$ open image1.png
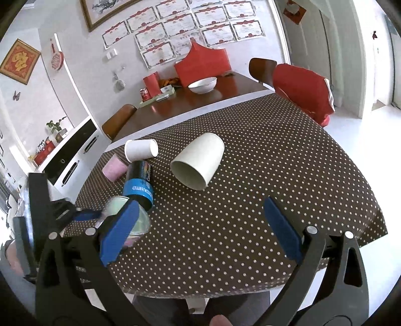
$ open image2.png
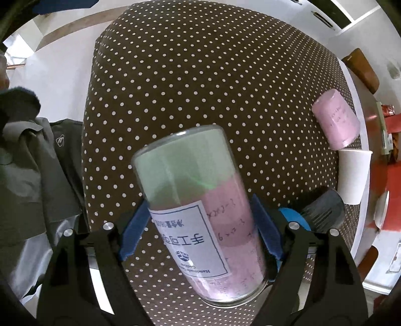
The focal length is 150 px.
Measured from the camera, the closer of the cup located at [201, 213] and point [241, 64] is the cup located at [201, 213].
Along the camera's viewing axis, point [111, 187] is 12 cm out.
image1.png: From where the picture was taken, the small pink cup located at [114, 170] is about 41 cm away.
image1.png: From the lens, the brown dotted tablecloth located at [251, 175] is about 29 cm away.
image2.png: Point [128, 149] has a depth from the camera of 13 cm.
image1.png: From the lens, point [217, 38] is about 106 cm away.
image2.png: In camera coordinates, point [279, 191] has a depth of 16 cm.
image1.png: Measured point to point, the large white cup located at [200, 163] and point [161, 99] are 93 cm apart.
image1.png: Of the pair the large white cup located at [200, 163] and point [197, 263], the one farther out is the large white cup located at [200, 163].
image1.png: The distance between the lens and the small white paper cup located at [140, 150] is 43 cm.
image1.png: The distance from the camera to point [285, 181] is 25 cm.
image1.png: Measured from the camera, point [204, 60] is 101 cm away.
